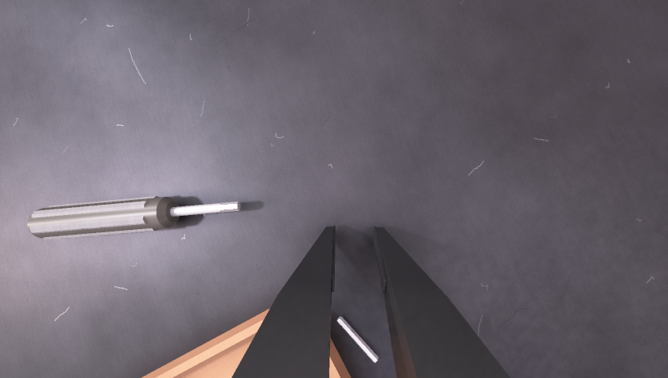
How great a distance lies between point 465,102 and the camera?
14.6cm

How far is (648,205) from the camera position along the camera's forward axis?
5.39 inches

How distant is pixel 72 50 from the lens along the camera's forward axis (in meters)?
0.161

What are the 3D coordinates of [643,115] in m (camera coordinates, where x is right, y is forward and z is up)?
(0.176, 0.140, 0.042)

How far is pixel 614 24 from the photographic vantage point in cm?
14.4

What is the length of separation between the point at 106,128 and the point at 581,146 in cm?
28.7

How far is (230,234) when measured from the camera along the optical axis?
148 mm

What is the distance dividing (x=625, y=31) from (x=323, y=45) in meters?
0.177

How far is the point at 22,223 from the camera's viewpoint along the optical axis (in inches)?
6.12

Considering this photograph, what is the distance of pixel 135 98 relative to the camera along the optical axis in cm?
15.6

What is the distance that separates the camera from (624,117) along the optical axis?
0.140 metres

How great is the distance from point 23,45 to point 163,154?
0.124 m

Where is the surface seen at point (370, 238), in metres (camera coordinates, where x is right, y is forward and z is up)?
(0.021, 0.144, -0.029)

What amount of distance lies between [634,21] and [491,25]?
0.081 m

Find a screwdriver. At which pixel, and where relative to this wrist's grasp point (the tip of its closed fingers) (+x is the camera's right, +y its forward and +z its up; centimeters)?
(115, 216), offset (-13.0, -0.8, 0.9)
